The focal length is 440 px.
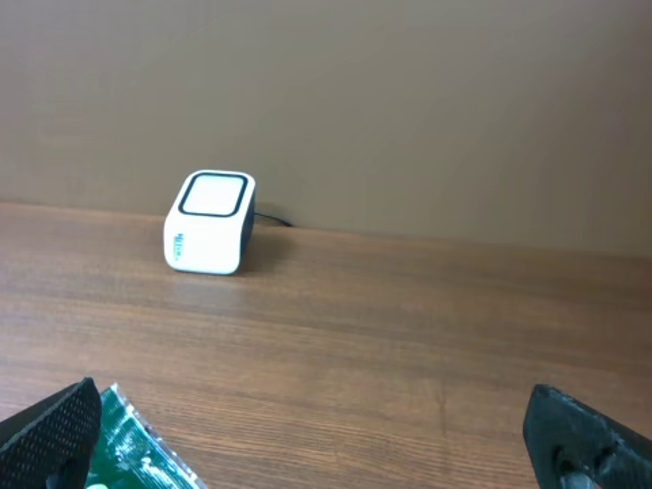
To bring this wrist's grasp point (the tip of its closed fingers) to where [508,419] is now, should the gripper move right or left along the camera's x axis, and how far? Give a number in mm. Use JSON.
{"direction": "right", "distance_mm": 142}

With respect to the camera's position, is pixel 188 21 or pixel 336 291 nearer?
pixel 336 291

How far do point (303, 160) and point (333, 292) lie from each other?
206mm

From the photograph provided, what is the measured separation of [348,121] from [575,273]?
1.134 ft

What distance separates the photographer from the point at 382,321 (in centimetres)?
44.5

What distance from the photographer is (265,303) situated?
18.13 inches

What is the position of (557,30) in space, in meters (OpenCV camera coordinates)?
(0.265, -0.245, 0.507)

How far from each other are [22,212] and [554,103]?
746 millimetres

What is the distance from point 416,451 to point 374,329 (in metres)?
0.14

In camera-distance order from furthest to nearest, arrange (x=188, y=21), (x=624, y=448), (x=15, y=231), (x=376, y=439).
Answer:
(x=15, y=231) → (x=188, y=21) → (x=376, y=439) → (x=624, y=448)

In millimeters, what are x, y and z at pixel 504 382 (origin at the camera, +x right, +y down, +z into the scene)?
(151, 116, 375)

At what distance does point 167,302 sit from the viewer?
0.45m

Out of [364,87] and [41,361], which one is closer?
[41,361]

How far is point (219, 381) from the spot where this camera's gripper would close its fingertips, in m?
0.28

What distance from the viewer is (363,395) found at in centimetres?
35.0

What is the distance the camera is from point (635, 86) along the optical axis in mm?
524

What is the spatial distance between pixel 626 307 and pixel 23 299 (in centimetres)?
64.6

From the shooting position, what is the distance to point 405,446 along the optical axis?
310 mm

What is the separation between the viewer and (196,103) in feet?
1.90

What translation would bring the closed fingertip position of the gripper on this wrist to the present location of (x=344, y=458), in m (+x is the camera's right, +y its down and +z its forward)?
(0.015, 0.110, 0.203)

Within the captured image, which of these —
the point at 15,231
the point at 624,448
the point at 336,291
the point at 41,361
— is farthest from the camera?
the point at 15,231

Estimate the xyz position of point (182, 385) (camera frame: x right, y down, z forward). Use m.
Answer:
(-0.115, 0.112, 0.348)

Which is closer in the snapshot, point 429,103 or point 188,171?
point 429,103

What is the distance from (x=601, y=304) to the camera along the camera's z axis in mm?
497

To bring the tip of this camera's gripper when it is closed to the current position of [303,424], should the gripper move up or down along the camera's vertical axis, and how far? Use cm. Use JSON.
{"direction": "down", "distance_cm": 9.7}

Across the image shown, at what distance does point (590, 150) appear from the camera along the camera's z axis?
1.836ft

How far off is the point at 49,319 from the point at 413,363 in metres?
0.34
